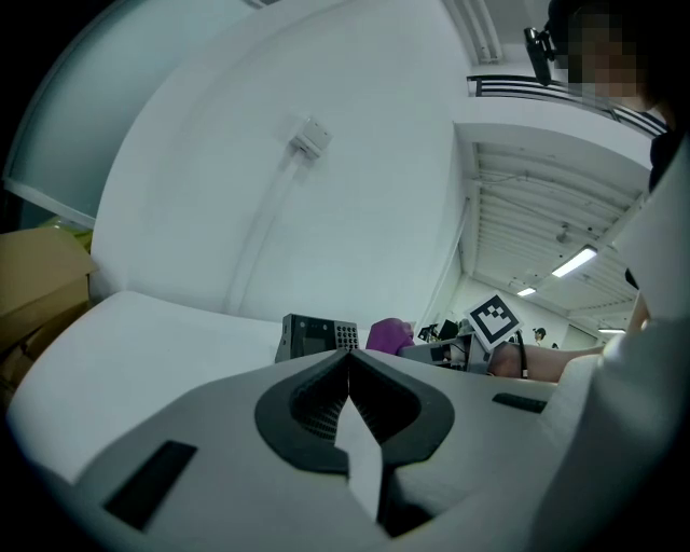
- deeper object, the point at column 277, row 236 vs the cloth @ column 387, row 334: the point at column 277, row 236
- the point at column 277, row 170 distance from lens: 0.348 m
- the point at column 410, row 283 z distance from camera: 1.187 m
- the point at column 352, row 343 distance from viewpoint: 0.313 m
- the cloth @ column 387, row 334 → the point at column 470, row 297 length: 6.374 m
